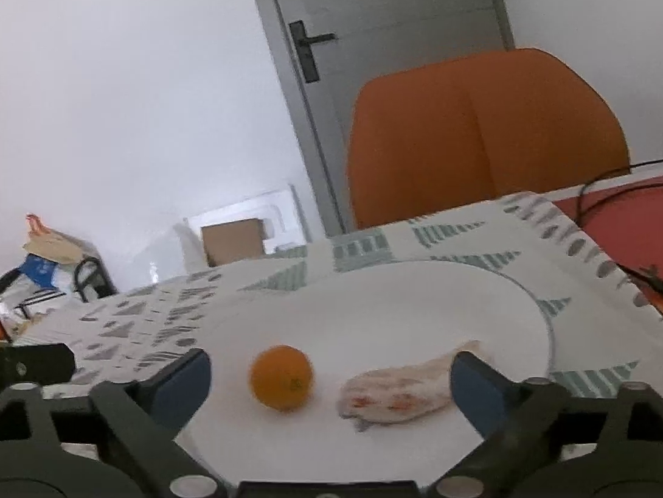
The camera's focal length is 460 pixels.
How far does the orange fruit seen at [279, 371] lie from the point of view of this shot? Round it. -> 25cm
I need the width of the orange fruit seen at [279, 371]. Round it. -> 4cm
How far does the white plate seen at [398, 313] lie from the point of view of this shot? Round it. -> 31cm
